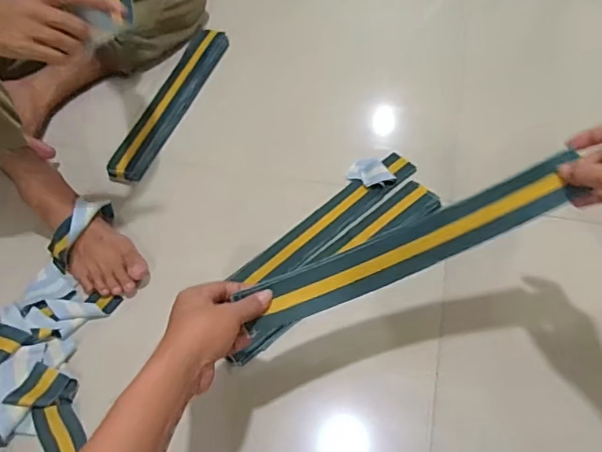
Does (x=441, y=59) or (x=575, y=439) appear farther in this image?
(x=441, y=59)

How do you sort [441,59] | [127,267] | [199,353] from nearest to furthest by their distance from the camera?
1. [199,353]
2. [127,267]
3. [441,59]

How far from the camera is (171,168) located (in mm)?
887

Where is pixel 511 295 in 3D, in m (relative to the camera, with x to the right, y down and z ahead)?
(0.295, 0.098, 0.699)

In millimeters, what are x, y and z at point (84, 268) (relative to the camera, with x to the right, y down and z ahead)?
(-313, 61, 734)

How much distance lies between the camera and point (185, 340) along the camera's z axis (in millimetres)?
430

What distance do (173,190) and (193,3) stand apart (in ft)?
1.466

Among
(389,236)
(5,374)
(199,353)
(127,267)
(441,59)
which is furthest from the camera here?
(441,59)

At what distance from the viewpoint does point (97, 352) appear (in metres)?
0.685

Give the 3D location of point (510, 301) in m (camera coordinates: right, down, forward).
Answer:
(0.293, 0.106, 0.697)

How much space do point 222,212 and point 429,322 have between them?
15.20 inches

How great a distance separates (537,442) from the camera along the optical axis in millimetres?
598

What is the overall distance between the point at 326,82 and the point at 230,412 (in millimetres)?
742

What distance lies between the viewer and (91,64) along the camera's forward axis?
0.981 meters

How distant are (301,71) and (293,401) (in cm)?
75.4

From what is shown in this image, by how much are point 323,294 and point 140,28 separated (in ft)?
2.309

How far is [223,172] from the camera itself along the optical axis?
914 mm

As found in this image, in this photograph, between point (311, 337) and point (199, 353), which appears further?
point (311, 337)

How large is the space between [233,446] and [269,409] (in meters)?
0.059

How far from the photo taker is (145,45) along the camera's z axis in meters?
1.005

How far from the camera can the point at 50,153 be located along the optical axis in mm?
873

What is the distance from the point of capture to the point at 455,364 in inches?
25.40

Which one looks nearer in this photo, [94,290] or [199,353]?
[199,353]
